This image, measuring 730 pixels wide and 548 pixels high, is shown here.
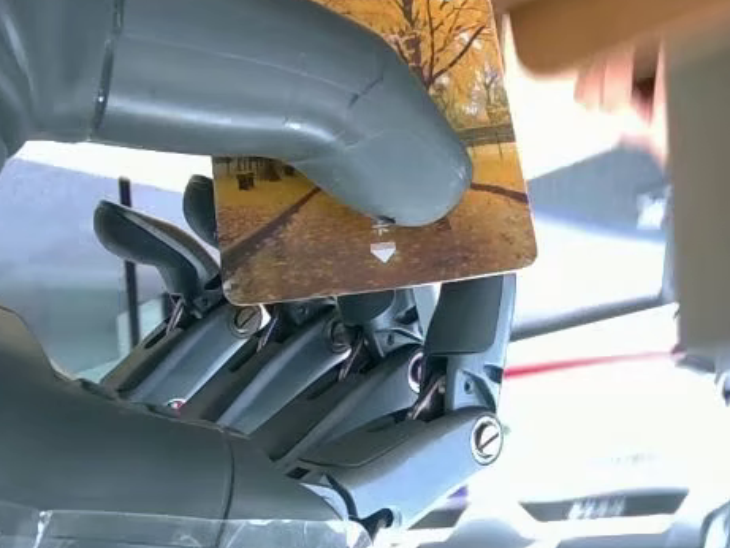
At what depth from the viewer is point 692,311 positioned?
24.5cm

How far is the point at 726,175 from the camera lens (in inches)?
9.58

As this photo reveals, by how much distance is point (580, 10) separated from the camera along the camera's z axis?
0.200 meters

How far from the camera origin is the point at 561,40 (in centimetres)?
20.6
